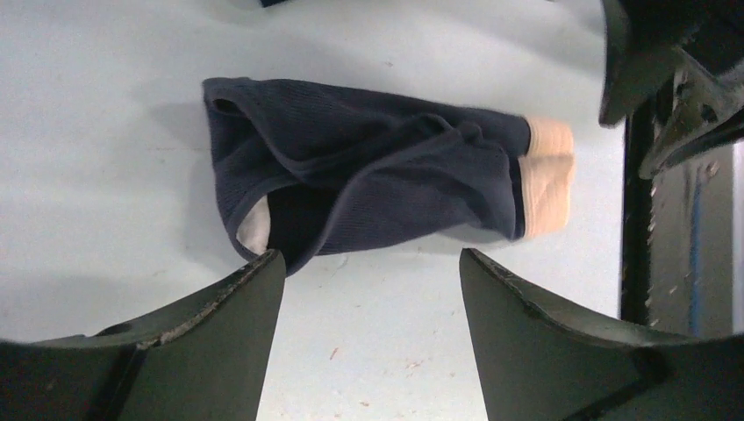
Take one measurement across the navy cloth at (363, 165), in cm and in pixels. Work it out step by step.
Physical span ≈ 9.7 cm
Edges: (360, 250), (367, 91)
Span in pixels = √((367 - 360)² + (250 - 91)²) = 159 px
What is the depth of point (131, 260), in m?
0.190
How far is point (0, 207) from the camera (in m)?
0.173
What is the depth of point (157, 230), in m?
0.196
